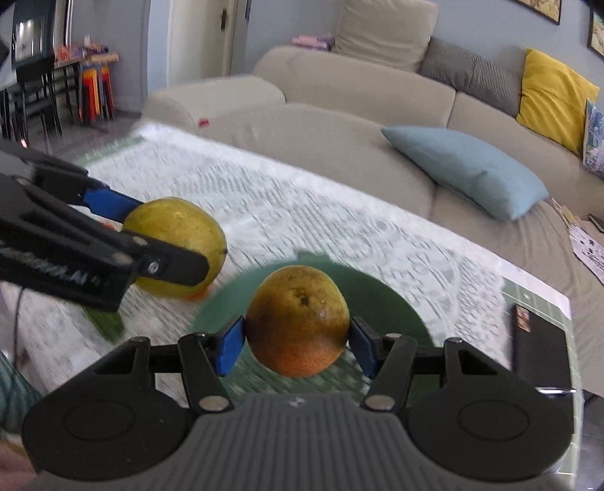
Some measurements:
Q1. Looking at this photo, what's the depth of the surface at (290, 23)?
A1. 1.19 meters

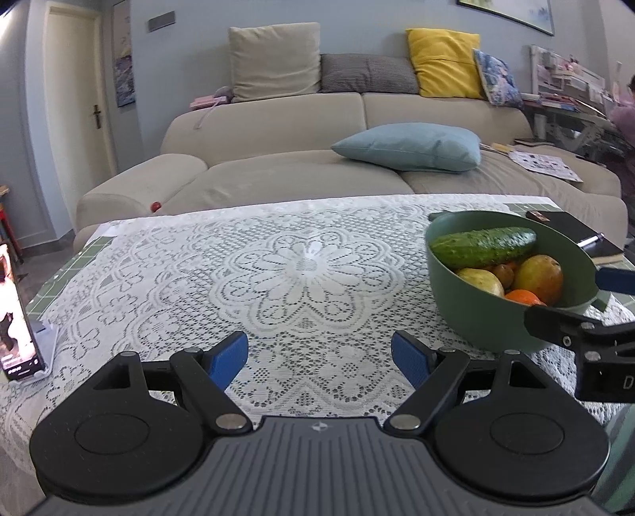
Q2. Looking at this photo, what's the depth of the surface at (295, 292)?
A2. 0.35 meters

